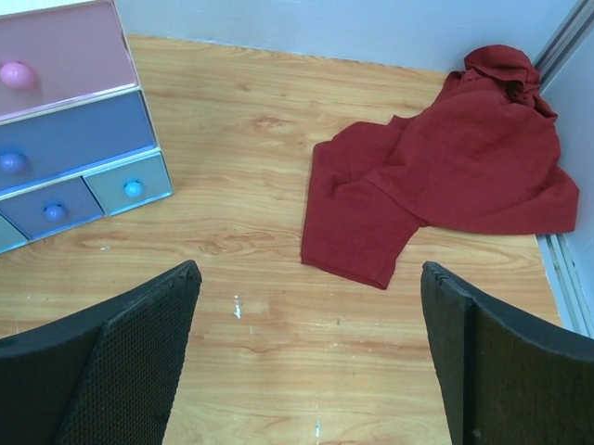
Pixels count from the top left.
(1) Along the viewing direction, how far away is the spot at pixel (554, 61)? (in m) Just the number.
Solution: 0.58
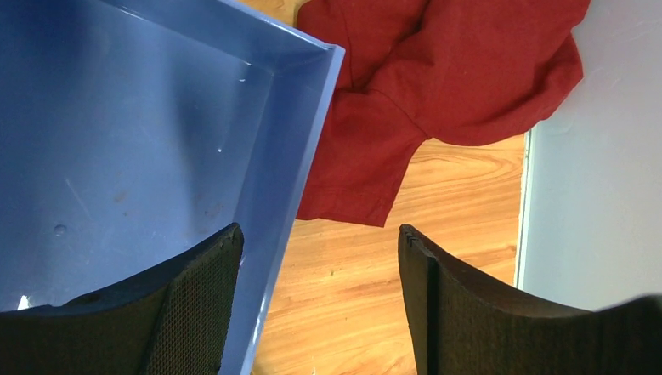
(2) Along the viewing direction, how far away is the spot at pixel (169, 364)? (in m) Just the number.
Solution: 0.08
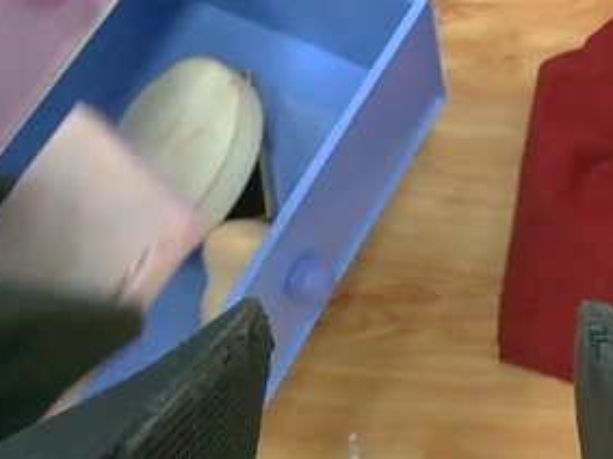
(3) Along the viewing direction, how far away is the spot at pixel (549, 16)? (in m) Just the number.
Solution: 0.52
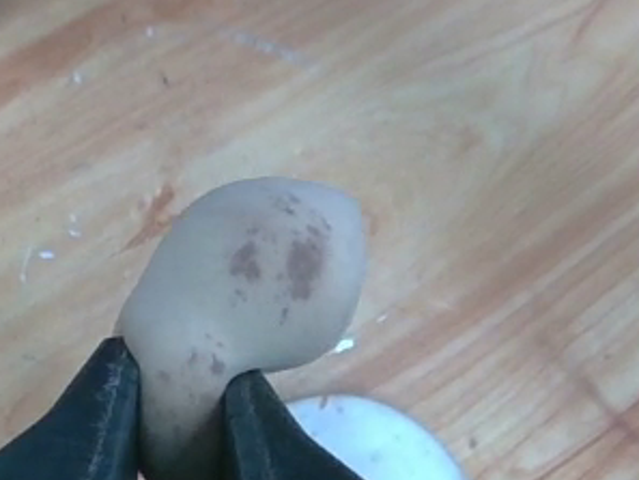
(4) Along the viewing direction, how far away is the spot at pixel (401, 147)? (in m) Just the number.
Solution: 0.32
